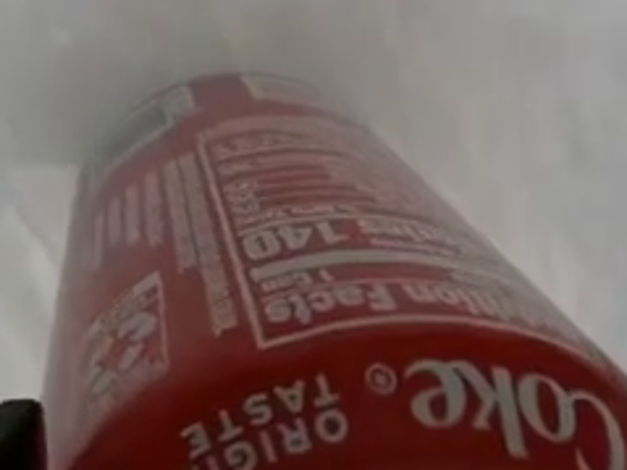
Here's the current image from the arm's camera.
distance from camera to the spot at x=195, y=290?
9 cm.

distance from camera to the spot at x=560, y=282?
20 cm.

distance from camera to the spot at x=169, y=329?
8 cm.

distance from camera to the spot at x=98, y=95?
16 cm.

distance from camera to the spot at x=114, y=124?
16 cm.

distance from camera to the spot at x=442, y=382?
7 cm.

